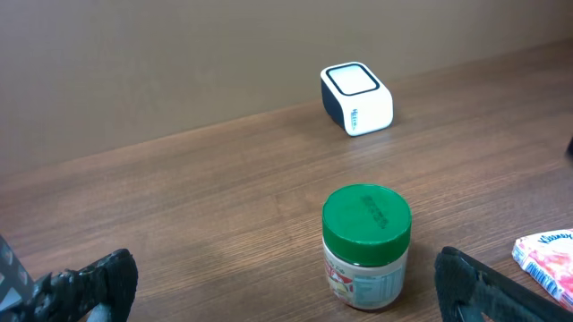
What depth would a depth sensor at the camera report for the spot at pixel <109, 63>? Use inches.
19.6
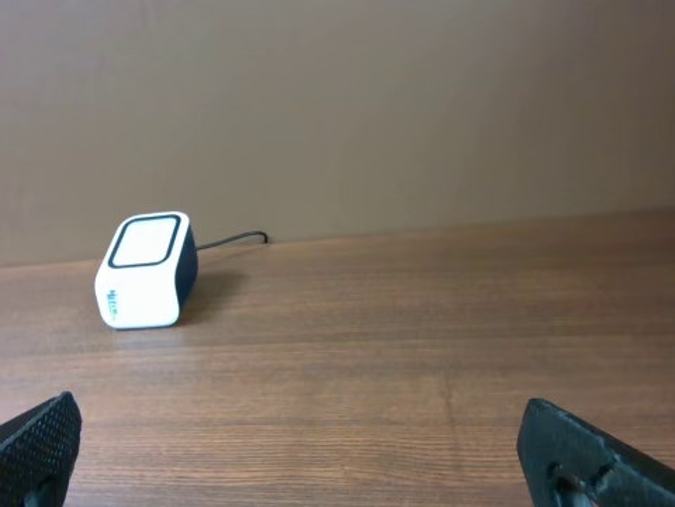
What depth would a depth sensor at the camera report for the spot at pixel <184, 279>? Use inches.
19.3
